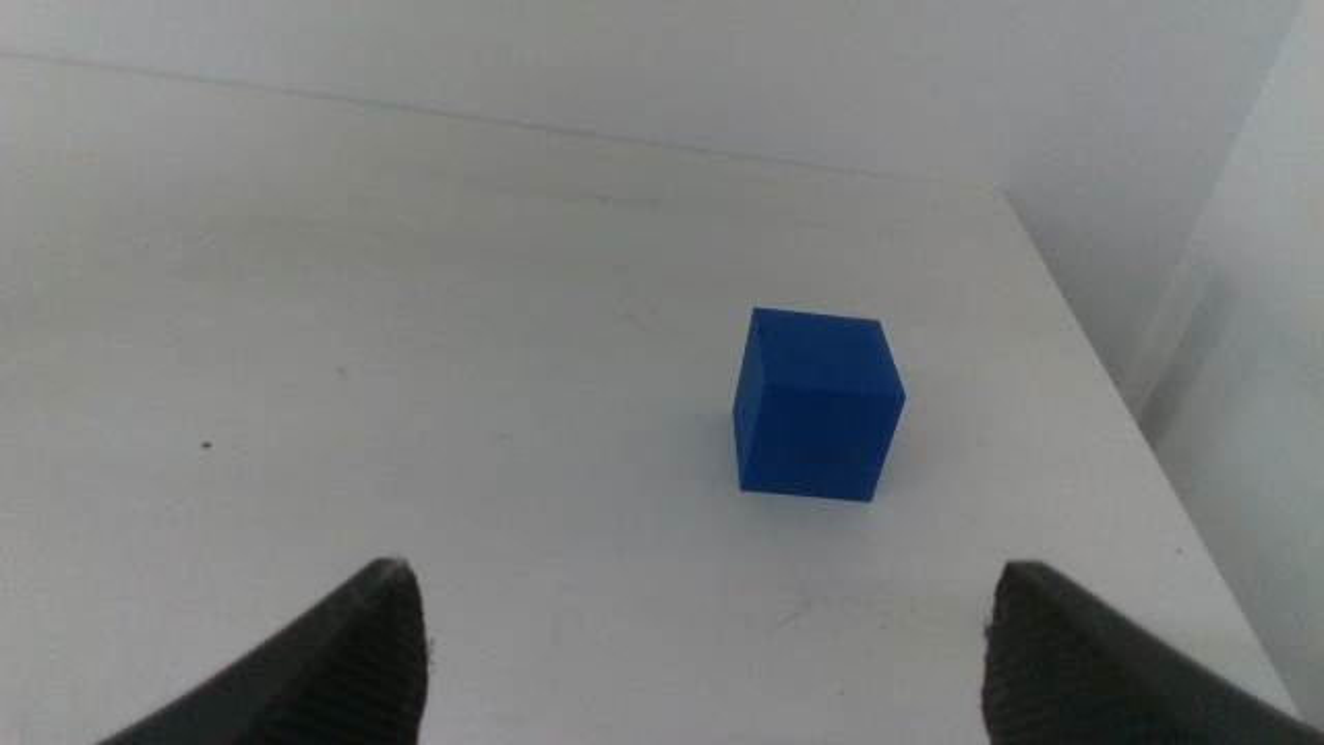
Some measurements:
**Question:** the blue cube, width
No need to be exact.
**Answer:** 64 millimetres.

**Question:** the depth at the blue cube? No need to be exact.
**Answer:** 332 millimetres.

